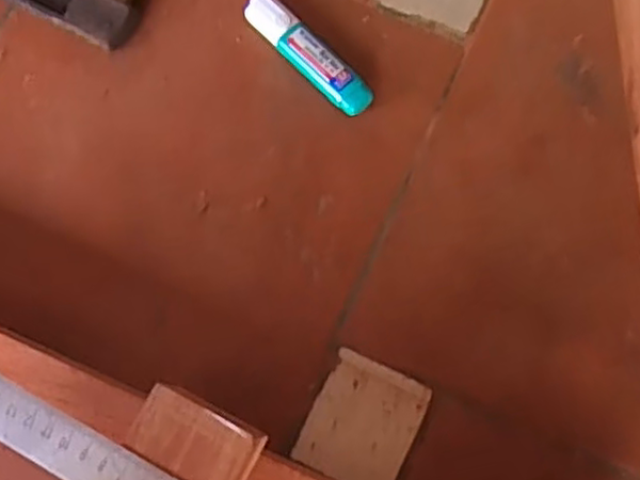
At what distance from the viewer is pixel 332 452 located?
17.26 inches

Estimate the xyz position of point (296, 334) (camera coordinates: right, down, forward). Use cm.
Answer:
(-1.5, 5.8, 45.3)

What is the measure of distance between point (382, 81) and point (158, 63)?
0.153m

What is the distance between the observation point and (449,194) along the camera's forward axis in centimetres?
47.7

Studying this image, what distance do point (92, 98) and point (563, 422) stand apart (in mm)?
365

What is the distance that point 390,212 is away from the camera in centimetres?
47.4

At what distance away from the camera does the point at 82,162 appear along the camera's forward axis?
0.486 m

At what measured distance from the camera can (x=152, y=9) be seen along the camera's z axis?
51.0 centimetres

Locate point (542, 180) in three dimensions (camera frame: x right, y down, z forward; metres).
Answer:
(0.143, -0.038, 0.477)

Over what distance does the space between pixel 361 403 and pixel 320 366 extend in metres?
0.033

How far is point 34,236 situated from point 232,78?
0.164m

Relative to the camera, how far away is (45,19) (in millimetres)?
501

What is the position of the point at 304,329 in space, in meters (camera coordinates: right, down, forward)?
(-0.010, 0.055, 0.454)

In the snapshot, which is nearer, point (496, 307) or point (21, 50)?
point (496, 307)

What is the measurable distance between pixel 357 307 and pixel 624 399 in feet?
0.546

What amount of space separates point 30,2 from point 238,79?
153mm

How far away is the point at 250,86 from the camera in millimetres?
490

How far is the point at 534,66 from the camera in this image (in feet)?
1.623

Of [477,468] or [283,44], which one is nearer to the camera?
[477,468]

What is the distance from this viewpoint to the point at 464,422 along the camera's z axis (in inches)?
17.41

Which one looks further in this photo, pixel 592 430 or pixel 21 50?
pixel 21 50

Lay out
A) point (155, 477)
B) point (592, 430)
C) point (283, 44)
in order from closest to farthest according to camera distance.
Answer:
1. point (155, 477)
2. point (592, 430)
3. point (283, 44)

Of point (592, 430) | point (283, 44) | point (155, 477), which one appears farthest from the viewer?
point (283, 44)
